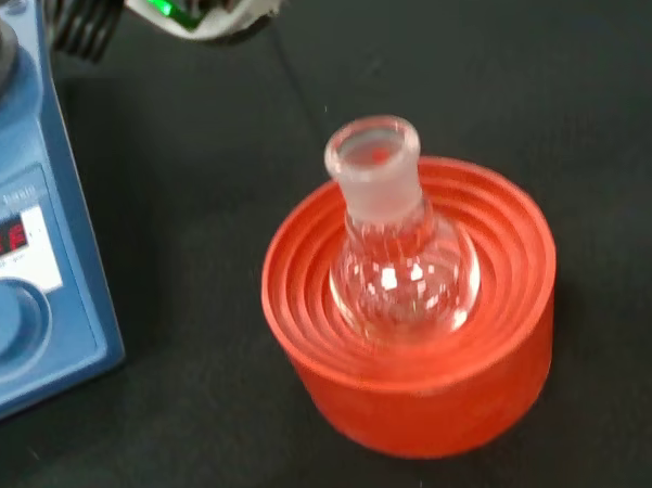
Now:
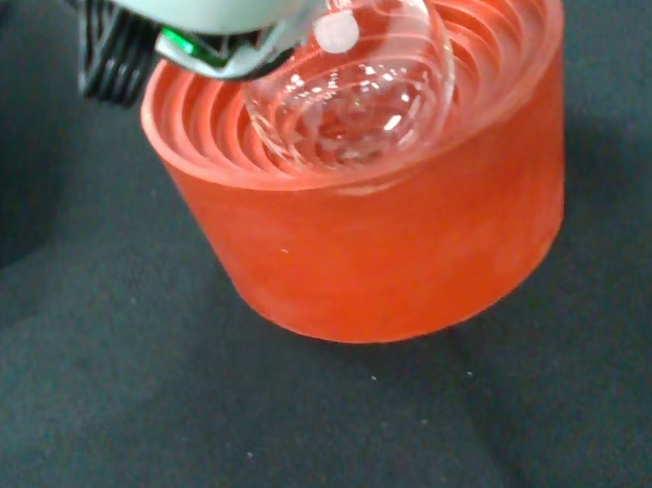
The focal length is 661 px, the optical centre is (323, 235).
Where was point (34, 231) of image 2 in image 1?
[146, 335]
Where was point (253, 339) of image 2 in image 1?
[332, 448]
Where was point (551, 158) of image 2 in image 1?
[544, 344]
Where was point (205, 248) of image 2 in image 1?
[287, 364]
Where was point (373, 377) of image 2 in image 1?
[421, 483]
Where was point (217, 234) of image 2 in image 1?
[315, 391]
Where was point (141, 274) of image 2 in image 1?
[240, 384]
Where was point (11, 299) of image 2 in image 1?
[140, 398]
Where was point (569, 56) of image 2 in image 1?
[557, 211]
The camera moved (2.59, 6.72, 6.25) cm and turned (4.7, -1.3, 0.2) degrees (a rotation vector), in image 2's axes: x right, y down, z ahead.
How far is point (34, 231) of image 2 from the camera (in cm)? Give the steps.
Same point in image 1: (146, 335)
Lens distortion: small
Without the rotation = (146, 335) rotated by (-4.7, 1.3, -0.2) degrees = (160, 391)
Shift in y = 391 - 231 = 160 px
Pixels from centre = 391 - 235 = 156 px
Depth = (focal length * move down - pixels from centre * move ahead) / shift = (661 * 6.72 - 156 * 6.25) / 160 = (4441.92 - 975) / 160 = 3466.92 / 160 = 21.7 cm
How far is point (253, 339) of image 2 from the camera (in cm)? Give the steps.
Same point in image 1: (332, 448)
Lens distortion: small
Without the rotation = (332, 448) rotated by (-4.7, 1.3, -0.2) degrees = (348, 510)
Shift in y = 510 - 339 = 171 px
Pixels from centre = 510 - 235 = 275 px
Depth = (focal length * move down - pixels from centre * move ahead) / shift = (661 * 6.72 - 275 * 6.25) / 171 = (4441.92 - 1718.75) / 171 = 2723.17 / 171 = 15.9 cm
